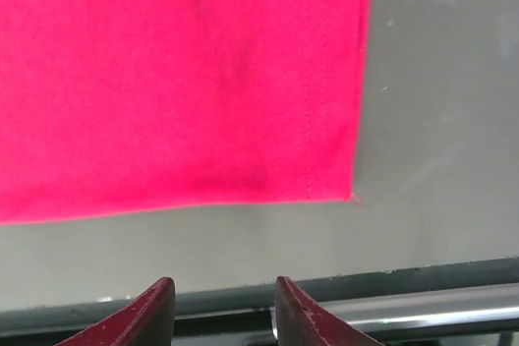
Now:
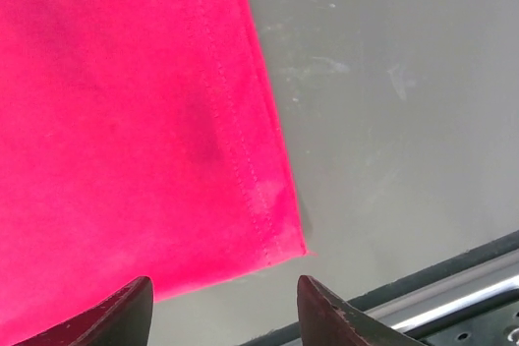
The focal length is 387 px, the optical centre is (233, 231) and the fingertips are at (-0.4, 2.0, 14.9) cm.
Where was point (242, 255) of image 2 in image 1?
[284, 180]
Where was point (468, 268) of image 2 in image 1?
[506, 283]
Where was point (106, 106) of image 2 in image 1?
out of view
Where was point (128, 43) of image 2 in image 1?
out of view
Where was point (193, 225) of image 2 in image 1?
[244, 134]
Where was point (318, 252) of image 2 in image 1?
[363, 202]
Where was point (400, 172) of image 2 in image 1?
[473, 146]
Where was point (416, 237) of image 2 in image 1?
[466, 224]
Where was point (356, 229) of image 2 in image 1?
[407, 192]
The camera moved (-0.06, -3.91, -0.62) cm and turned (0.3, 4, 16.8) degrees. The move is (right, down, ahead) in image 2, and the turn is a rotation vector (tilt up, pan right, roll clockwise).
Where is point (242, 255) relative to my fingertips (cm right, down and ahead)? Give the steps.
Same point in image 1: (284, 180)
Lens distortion: small
Corrected for the turn = (284, 180) rotated by (-0.3, -4, -16.8) degrees = (241, 174)
Disparity in y = 174 - 255 = -81 px
Pixels from centre = 174 - 231 = -57 px
Depth = (focal length · move down - pixels from centre · move ahead) / disparity = (387 · (-3.91) - (-57) · (-0.62)) / (-81) = (-1513.17 - 35.34) / (-81) = -1548.51 / (-81) = 19.1 cm
Right of the camera = (x - centre x) · depth / focal length = (242 - 233) · 19.1 / 387 = 0.4 cm
Down from the camera = (y - centre y) · depth / focal length = (255 - 231) · 19.1 / 387 = 1.2 cm
From the fingertips = (right, down, depth) - fingertips = (0.4, 1.2, 19.1) - (-0.4, 2.0, 14.9) = (0.8, -0.8, 4.2) cm
Is that point where the fingertips would close? no
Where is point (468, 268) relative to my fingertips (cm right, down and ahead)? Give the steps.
Same point in image 1: (506, 283)
Lens distortion: small
Corrected for the turn = (506, 283) rotated by (-0.3, -4, -16.8) degrees = (471, 209)
Disparity in y = 209 - 268 = -59 px
Pixels from centre = 209 - 231 = -22 px
Depth = (focal length · move down - pixels from centre · move ahead) / disparity = (387 · (-3.91) - (-22) · (-0.62)) / (-59) = (-1513.17 - 13.64) / (-59) = -1526.81 / (-59) = 25.9 cm
Right of the camera ≈ 16.0 cm
Down from the camera ≈ 2.5 cm
From the fingertips = (right, down, depth) - fingertips = (16.0, 2.5, 25.9) - (-0.4, 2.0, 14.9) = (16.4, 0.5, 11.0) cm
Is that point where the fingertips would close? no
